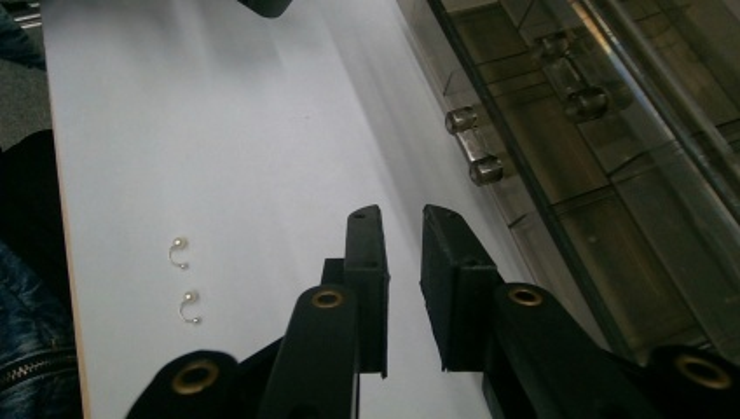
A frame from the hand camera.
From the viewpoint of this photo, the point at (x=306, y=229) is 20.0 cm away.
Relative to the camera, the point at (x=404, y=142) sits at a depth of 21.9 cm.
Looking through the camera, the point at (x=178, y=157) is about 21.0 cm away.
In this photo, of the point at (x=433, y=161) and the point at (x=196, y=316), the more distant one is the point at (x=433, y=161).
Judging by eye, the point at (x=315, y=308) is 6.7 cm from the camera.
